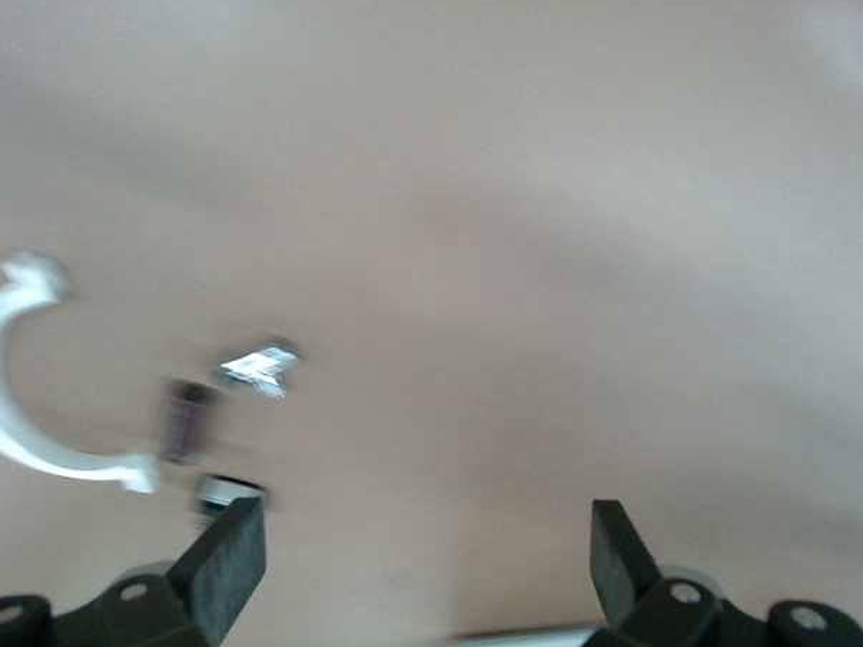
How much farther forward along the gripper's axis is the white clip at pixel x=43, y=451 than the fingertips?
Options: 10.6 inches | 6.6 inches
10.6 inches
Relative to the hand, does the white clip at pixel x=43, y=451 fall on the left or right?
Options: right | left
left
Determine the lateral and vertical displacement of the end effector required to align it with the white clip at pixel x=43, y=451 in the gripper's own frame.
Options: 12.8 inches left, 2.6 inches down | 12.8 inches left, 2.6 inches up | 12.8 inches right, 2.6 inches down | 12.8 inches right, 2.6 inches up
12.8 inches left, 2.6 inches down
